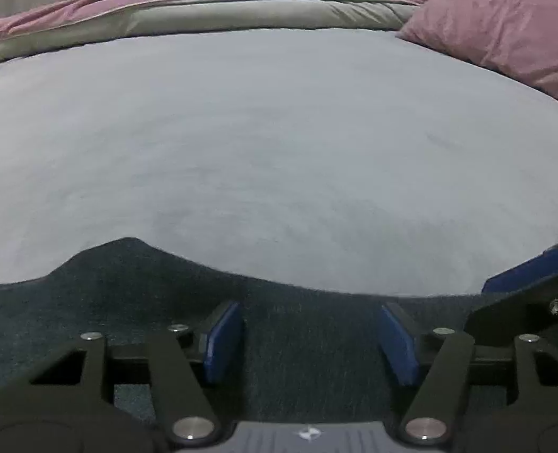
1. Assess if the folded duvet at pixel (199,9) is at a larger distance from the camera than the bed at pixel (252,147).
yes
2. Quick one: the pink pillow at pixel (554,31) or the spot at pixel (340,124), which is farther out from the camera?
the pink pillow at pixel (554,31)
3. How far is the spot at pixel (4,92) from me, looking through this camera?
51.4 cm
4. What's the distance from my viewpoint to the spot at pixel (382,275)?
22.0 cm
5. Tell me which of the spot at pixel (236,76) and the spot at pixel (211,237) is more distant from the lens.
the spot at pixel (236,76)
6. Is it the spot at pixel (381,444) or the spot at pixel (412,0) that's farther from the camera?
the spot at pixel (412,0)
